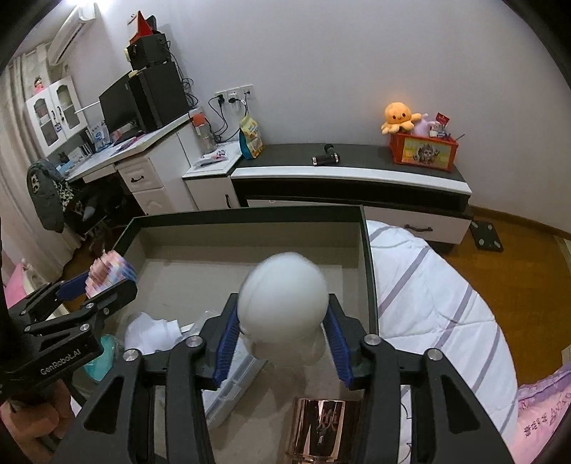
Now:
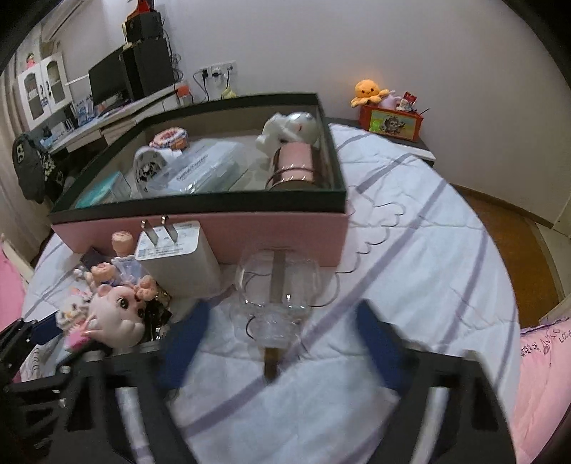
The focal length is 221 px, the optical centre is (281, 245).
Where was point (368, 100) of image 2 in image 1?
[400, 127]
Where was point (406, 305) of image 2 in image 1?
out of view
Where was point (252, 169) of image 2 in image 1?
hidden
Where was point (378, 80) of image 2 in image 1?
[408, 100]
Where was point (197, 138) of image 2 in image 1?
[202, 254]
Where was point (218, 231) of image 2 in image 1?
out of view
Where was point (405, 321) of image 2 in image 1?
out of view
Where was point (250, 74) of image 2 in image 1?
[269, 98]
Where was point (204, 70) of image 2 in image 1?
[220, 96]
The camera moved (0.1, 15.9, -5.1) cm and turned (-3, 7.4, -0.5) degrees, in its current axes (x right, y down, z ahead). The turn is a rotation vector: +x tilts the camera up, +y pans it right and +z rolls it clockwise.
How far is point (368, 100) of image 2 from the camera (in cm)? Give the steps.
In image 1: (400, 127)
Lens distortion: too large to triangulate
Depth by eye ≈ 87.0 cm
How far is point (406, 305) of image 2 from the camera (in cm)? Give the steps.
In image 1: out of view, so can't triangulate
Depth by eye ≈ 11.8 cm
